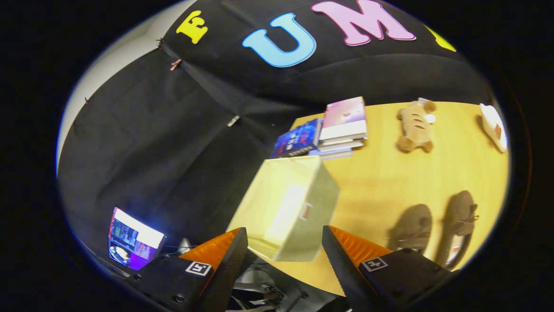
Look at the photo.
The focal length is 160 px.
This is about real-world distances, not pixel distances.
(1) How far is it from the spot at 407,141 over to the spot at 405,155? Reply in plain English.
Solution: Going straight from the spot at 407,141 to the spot at 405,155 covers 5.3cm.
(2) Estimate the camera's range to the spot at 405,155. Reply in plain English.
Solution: Measured from the camera, the spot at 405,155 is 35.1cm away.
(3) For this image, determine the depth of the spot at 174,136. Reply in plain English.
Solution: Measured from the camera, the spot at 174,136 is 85.9cm away.
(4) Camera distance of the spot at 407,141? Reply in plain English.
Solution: The distance between the camera and the spot at 407,141 comes out to 32.9cm.
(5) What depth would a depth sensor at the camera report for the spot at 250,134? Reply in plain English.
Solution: Relative to the camera, the spot at 250,134 sits at a depth of 113.6cm.
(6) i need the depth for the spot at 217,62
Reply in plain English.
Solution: Along the camera's viewing axis, the spot at 217,62 is 76.6cm out.
